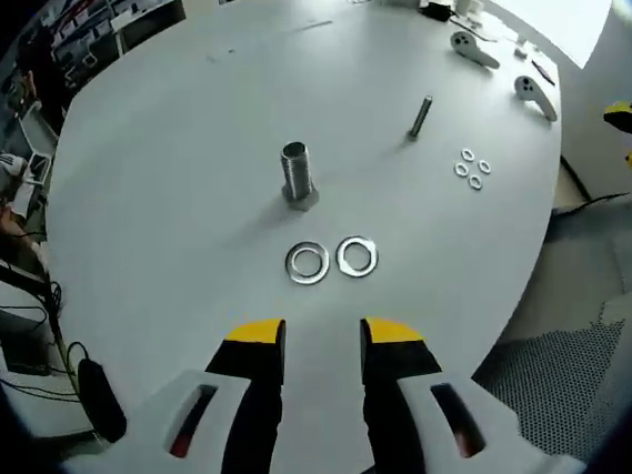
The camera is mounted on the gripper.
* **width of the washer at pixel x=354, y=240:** 3.4 cm
